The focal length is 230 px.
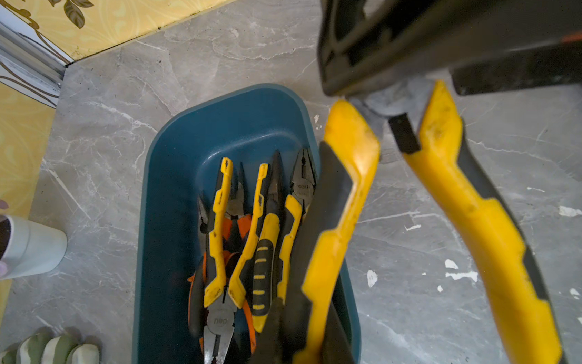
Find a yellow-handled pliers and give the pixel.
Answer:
(482, 230)

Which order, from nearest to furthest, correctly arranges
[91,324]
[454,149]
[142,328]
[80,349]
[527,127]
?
[454,149] → [142,328] → [527,127] → [80,349] → [91,324]

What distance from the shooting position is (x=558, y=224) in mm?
182

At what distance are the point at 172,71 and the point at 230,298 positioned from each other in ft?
1.086

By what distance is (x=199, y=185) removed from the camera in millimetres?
276

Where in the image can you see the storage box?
[166, 230]

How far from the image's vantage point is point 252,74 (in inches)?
12.48

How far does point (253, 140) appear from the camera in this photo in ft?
0.899

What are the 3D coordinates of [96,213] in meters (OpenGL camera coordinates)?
(-0.256, -0.039, -0.311)

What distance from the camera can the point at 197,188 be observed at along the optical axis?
0.274m

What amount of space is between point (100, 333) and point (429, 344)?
325mm

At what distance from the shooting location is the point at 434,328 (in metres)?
0.183

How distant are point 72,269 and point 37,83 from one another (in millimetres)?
353

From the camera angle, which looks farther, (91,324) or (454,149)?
(91,324)

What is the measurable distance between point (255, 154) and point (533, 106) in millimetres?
279

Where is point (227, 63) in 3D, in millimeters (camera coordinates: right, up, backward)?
(-92, 162, -337)

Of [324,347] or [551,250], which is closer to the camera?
[324,347]

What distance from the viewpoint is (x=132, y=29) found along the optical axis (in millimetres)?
430

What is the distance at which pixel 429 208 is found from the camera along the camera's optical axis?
21.1cm
